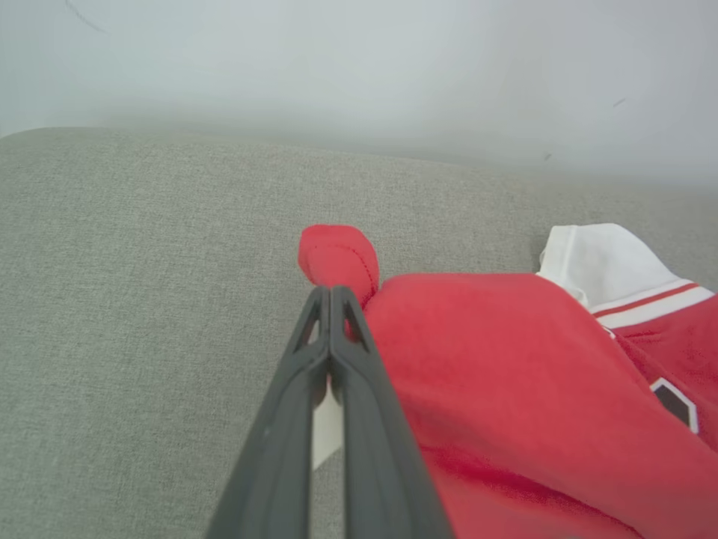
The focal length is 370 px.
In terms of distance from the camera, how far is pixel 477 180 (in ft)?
1.063

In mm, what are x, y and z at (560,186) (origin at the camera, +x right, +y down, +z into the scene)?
(179, -75, 338)

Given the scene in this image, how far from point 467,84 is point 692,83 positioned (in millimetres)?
233

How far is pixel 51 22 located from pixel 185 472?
42.3 centimetres

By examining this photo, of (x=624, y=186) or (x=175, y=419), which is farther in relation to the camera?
(x=624, y=186)

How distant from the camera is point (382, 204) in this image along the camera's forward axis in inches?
11.11

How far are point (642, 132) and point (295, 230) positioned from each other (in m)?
0.443

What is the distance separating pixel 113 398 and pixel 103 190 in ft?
0.511

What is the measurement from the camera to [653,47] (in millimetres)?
353

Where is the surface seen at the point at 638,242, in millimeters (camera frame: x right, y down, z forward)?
(187, -18, 257)

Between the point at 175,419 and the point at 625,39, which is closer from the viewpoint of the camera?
the point at 175,419

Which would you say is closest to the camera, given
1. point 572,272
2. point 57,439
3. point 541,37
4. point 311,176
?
point 57,439

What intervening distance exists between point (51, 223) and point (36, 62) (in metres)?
0.255

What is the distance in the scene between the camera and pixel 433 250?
0.265 meters

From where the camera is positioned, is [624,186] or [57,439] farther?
[624,186]

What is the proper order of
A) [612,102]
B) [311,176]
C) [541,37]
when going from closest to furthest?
1. [311,176]
2. [541,37]
3. [612,102]

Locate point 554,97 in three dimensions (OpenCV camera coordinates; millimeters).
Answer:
(211, -186, 403)

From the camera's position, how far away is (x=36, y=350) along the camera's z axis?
0.191m

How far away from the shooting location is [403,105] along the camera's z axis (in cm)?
40.6

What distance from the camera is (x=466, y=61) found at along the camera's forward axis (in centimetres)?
36.2

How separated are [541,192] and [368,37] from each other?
0.702 ft

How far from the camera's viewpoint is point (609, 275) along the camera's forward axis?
250mm

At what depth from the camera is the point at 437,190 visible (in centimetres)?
30.7
